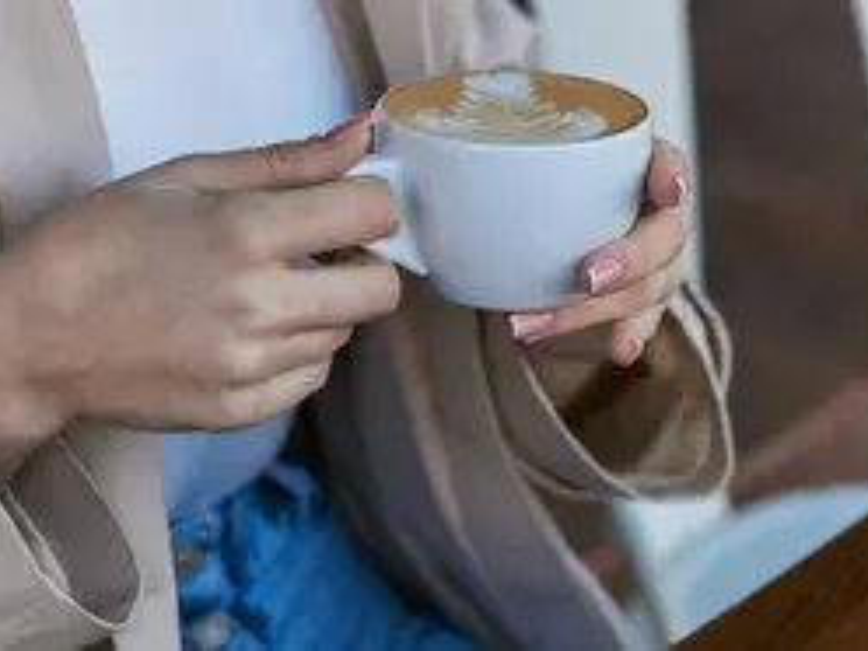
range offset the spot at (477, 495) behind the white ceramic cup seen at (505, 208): 0.33 m
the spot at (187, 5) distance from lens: 1.29 m
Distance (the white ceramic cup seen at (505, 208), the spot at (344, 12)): 0.29 m
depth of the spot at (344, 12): 1.34 m
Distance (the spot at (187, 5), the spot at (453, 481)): 0.24 m
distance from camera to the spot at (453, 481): 1.40 m
